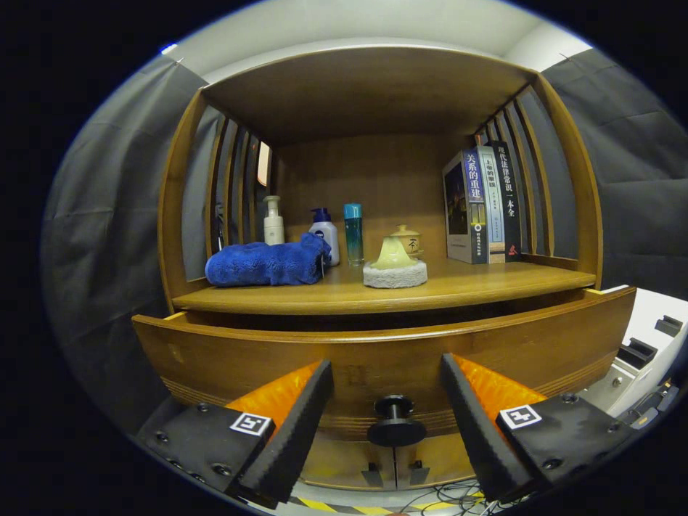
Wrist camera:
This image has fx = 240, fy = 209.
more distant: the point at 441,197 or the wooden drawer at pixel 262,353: The point at 441,197
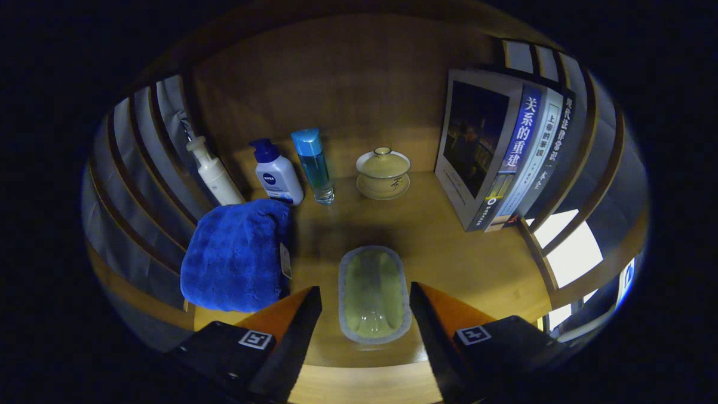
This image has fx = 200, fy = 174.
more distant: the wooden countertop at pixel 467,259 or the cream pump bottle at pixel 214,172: The cream pump bottle
